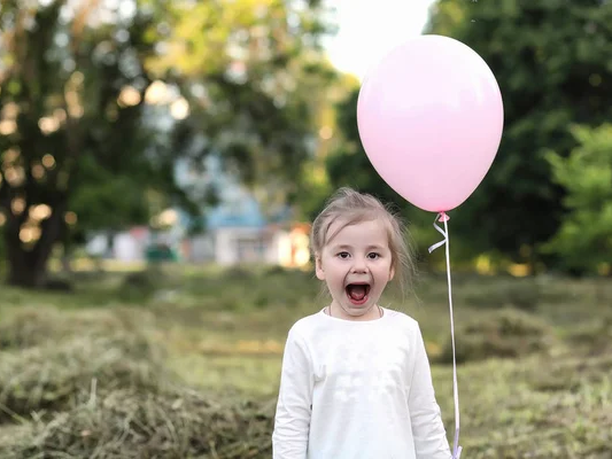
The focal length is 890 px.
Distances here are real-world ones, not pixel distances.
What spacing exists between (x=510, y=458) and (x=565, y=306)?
9.53 meters

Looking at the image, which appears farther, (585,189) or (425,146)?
(585,189)

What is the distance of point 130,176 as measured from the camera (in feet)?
66.1

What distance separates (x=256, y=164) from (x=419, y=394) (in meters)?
19.7

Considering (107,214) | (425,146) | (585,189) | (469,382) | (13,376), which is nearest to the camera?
(425,146)

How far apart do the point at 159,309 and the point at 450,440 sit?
1085 centimetres

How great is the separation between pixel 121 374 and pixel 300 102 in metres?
15.6

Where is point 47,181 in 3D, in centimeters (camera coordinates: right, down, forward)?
(-584, -108, 2024)

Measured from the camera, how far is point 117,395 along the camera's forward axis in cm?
434

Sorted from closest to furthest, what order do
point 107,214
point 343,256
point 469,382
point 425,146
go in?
point 343,256, point 425,146, point 469,382, point 107,214

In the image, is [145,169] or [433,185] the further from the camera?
[145,169]

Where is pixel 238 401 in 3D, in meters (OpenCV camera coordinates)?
(-0.32, 0.81, 4.22)

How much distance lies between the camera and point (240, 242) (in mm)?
57125

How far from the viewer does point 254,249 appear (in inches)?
2255

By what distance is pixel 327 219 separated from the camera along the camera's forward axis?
251 cm

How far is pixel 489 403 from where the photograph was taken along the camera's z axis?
5.69 metres

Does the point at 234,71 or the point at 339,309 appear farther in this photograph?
the point at 234,71

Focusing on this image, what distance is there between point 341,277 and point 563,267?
15.5m

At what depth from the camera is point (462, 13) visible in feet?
64.3

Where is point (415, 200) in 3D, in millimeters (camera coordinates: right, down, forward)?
(406, -109, 3311)

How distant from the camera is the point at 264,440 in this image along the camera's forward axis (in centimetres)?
394

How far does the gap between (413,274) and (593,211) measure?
499 inches

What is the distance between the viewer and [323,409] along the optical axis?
7.94 ft
